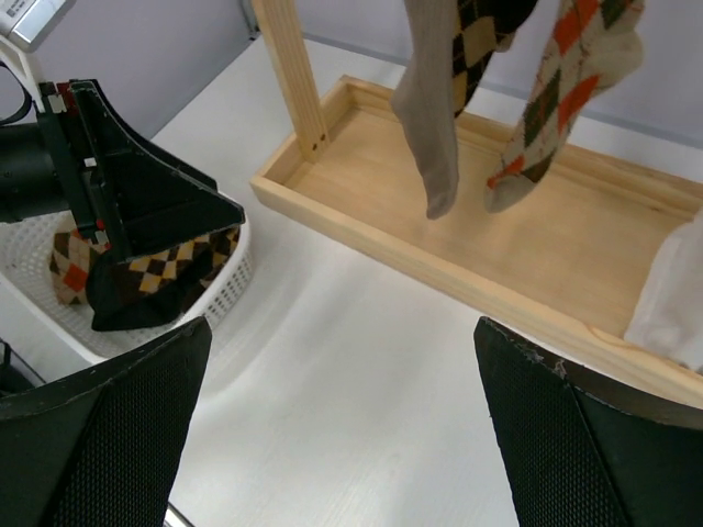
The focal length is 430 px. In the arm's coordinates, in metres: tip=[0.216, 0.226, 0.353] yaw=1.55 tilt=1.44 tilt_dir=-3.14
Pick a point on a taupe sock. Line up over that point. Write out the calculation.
Taupe sock: at (423, 98)
Going straight down, the gripper lands at: (398, 463)
Offset right in the image: about 0.048 m
Offset up in the image: about 0.234 m
Image right, in the arm's axes = (cos(yaw), sin(yaw)) = (cos(1.55), sin(1.55)) = (0.021, 1.000)
Image up, in the arm's axes = (-sin(yaw), cos(yaw)) = (-1.000, 0.021)
Move = offset right * image right + offset up * image up = 0.048 * (0.021, 1.000) + 0.234 * (-1.000, 0.021) = (-0.233, 0.053) m
New position = tip + move = (0.216, 0.226) + (-0.233, 0.053) = (-0.017, 0.279) m
Length of the move = sqrt((-0.233)^2 + 0.053^2) = 0.239 m
Lined up already (within 0.02 m)? 0.239 >= 0.02, so no
